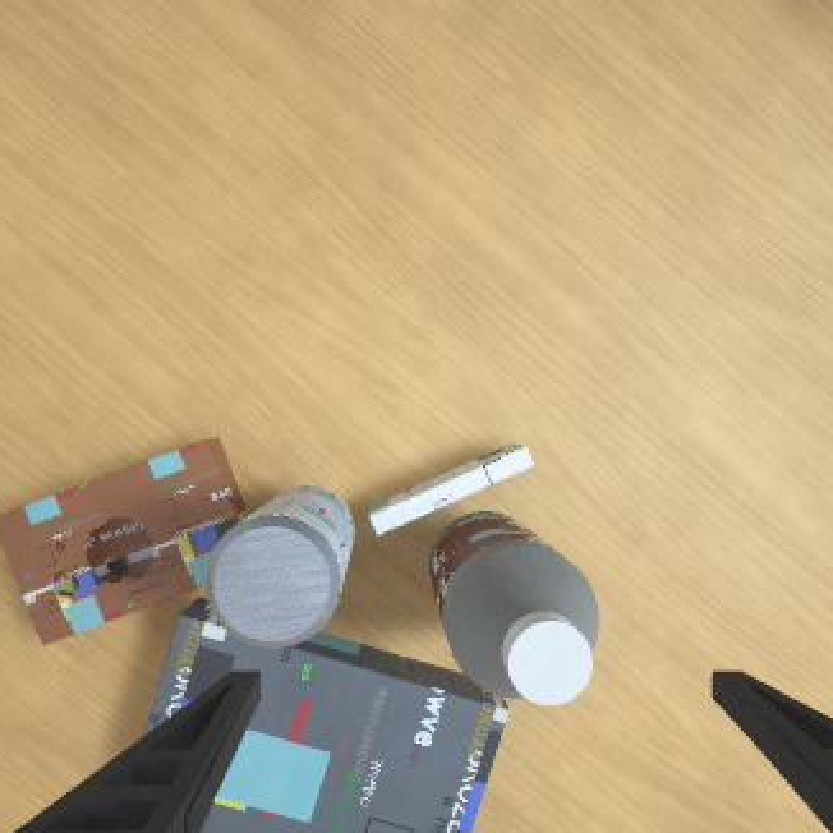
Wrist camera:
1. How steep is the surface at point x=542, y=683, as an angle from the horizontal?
0 deg
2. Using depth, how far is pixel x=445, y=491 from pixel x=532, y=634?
12.7 cm
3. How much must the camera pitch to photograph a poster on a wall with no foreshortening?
87 deg
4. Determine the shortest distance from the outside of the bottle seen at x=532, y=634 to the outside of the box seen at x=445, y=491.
1.6 cm
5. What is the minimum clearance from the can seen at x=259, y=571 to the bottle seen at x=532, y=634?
4.5 cm
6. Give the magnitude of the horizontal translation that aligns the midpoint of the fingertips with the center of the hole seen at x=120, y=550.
16.0 cm
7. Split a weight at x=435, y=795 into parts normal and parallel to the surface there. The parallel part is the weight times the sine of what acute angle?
0 deg
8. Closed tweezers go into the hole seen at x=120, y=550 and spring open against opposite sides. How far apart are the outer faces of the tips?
3.6 cm
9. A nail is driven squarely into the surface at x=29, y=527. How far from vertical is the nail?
0 deg
